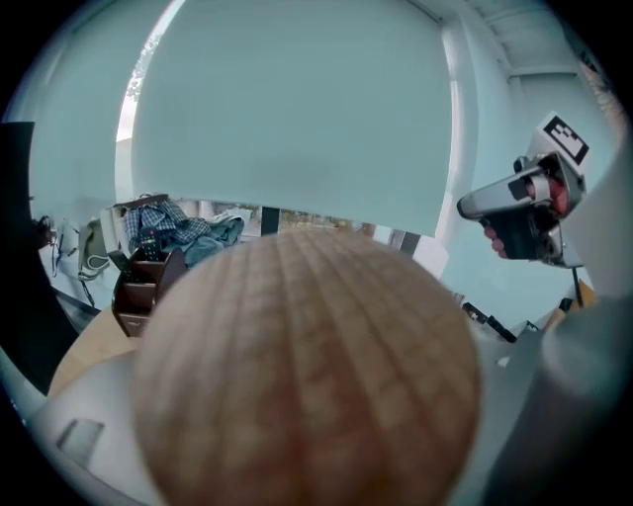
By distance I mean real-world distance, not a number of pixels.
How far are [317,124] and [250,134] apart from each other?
0.269m

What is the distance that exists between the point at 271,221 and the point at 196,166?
0.401 m

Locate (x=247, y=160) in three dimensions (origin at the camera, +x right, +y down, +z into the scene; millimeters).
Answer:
(-267, -357, 502)

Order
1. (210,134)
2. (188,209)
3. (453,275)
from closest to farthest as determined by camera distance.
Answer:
(210,134)
(188,209)
(453,275)

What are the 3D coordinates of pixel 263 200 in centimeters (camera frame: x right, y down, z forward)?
(-21.5, -21.1, 57.4)

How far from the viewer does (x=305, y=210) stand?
0.618 m

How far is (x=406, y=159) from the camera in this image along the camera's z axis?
22.99 inches

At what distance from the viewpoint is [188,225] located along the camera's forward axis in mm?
397

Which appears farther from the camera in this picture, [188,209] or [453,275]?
[453,275]

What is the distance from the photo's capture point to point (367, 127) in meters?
0.524

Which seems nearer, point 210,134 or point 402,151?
point 210,134

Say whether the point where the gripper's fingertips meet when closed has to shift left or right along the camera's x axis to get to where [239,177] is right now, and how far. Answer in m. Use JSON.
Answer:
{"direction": "left", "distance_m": 0.311}

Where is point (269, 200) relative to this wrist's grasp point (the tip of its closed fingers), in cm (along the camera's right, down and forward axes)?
(-19.9, -26.5, 47.0)

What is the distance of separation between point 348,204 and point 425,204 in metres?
0.434

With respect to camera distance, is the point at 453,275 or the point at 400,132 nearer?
the point at 400,132

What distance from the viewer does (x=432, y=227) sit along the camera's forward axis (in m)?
0.710

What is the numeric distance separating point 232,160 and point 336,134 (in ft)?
1.417

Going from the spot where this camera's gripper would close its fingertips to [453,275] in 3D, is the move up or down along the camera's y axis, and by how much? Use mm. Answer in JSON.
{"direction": "down", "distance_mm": 77}

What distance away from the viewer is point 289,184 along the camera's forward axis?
567mm

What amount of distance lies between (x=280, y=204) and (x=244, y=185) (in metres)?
0.164

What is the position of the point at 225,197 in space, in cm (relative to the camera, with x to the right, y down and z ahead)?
(-37.4, -22.4, 53.9)

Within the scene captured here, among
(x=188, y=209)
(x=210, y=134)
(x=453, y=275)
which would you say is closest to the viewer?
(x=210, y=134)

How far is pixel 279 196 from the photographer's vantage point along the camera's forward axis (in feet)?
1.904

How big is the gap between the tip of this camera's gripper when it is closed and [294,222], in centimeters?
78.4

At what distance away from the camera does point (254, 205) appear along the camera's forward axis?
0.576 metres

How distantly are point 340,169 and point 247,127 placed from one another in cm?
41.0

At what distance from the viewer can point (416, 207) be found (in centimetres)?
65.8
